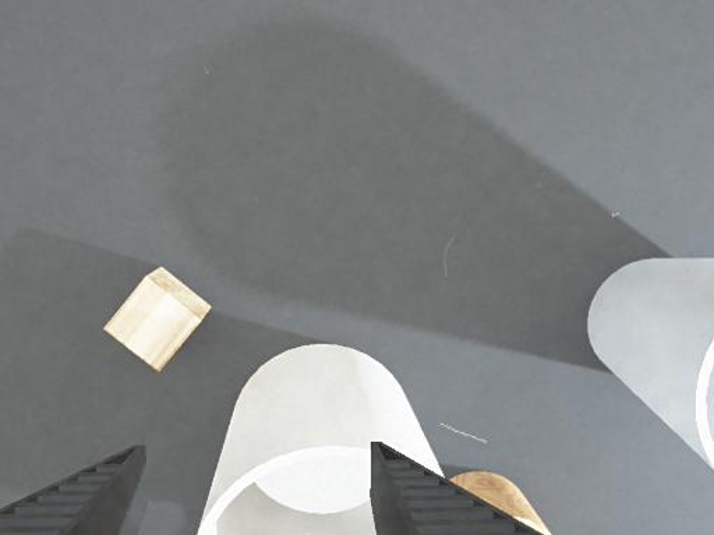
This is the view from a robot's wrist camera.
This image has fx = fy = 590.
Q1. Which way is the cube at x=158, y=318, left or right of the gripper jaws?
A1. The cube at x=158, y=318? left.

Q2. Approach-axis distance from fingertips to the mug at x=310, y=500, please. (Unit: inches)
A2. 3.9 in along the approach axis.

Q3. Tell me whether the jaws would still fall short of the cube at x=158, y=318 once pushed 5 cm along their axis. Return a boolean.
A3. True

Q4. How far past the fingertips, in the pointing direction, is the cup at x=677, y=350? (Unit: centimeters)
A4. Estimated 2.7 cm.

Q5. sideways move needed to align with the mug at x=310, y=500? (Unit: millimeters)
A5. Just about 17 mm right.

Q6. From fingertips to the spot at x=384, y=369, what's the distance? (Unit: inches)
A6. My estimate: 4.4 in.

